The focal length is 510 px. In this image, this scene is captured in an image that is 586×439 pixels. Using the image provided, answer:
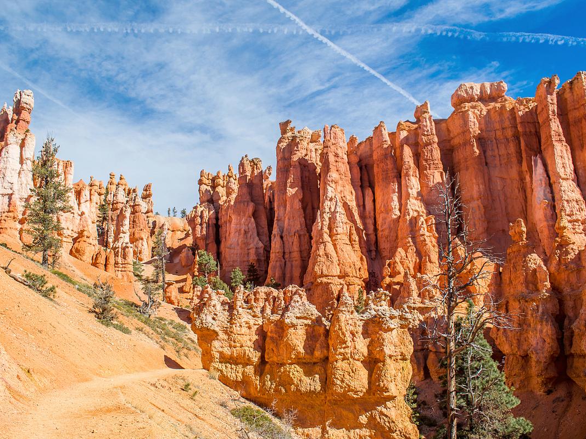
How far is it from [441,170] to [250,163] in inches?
1163

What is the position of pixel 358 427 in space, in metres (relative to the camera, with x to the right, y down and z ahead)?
(2.08, 6.56, 16.24)

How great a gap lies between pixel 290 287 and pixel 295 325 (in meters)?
21.4

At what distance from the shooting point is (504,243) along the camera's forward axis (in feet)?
151

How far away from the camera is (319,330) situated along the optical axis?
1725 centimetres

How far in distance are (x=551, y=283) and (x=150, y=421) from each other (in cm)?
2532

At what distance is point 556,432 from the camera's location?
79.3 ft

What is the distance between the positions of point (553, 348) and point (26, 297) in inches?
989

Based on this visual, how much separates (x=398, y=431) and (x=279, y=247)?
4195cm

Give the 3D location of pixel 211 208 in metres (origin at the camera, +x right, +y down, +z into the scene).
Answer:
(-12.19, -1.60, 76.82)

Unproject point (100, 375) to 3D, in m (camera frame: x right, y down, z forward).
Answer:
(-6.91, 5.61, 18.35)

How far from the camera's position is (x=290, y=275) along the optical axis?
56065 millimetres

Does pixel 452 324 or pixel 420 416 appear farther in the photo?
pixel 420 416

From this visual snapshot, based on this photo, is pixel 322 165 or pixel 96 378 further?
pixel 322 165

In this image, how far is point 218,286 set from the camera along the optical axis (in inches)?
2126

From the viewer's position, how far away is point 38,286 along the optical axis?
24298 millimetres

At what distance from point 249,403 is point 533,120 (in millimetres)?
42293

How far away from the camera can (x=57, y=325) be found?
65.7 ft

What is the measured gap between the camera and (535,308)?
27.8 meters

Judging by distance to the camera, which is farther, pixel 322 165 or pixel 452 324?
pixel 322 165

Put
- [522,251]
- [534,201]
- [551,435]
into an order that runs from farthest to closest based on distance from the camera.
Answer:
1. [534,201]
2. [522,251]
3. [551,435]

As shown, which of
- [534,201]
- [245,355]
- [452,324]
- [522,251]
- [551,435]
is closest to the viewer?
[452,324]

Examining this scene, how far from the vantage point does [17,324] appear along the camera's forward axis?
17.5m
